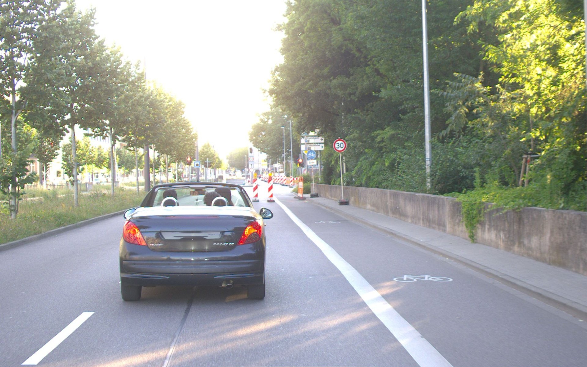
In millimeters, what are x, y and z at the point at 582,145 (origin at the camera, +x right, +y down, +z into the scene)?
(5803, -679, 20892)

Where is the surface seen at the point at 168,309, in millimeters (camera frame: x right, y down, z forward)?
(-1373, 1436, 11655)

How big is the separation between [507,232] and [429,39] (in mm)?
13891

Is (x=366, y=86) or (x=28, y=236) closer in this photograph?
(x=28, y=236)

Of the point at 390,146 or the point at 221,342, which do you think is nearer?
the point at 221,342

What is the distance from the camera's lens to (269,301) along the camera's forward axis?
11.7 metres

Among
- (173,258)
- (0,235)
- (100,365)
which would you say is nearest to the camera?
(100,365)

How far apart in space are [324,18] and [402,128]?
5689mm

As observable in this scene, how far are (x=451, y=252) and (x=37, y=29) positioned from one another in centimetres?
1422

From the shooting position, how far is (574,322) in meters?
10.5

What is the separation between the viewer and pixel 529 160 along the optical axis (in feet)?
75.5

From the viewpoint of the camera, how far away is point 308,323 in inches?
413

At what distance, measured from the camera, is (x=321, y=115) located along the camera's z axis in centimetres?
6090

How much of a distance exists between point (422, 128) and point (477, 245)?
15.0 m

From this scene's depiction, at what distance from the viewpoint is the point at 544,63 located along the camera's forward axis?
2032 cm

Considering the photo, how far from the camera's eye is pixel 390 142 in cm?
4167

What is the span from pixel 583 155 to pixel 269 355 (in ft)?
45.0

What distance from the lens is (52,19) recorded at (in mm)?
27120

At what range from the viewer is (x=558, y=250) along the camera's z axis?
49.3ft

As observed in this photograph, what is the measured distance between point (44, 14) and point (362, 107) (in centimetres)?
2557

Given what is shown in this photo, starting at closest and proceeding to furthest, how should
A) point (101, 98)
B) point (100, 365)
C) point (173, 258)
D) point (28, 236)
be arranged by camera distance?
1. point (100, 365)
2. point (173, 258)
3. point (28, 236)
4. point (101, 98)

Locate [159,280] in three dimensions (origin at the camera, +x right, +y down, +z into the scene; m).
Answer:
(-1.42, 1.07, 11.23)

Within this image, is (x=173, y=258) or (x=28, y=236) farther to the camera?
(x=28, y=236)
